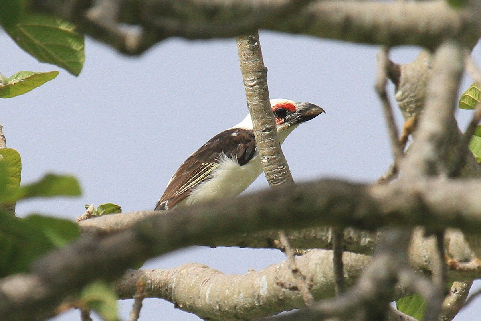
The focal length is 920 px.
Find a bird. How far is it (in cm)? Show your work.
Pixel: (230, 159)
Opposite edges: (154, 210), (310, 103)
Size in the image = sqrt((310 - 154)**2 + (210 - 103)**2) = 189 px
Physical size ~ 16.0 cm
Depth = focal length * physical size / size in the image = 920 * 16.0 / 189 = 77.9 cm
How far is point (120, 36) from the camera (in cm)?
35.3
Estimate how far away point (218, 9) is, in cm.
36.1
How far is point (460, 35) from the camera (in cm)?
37.1
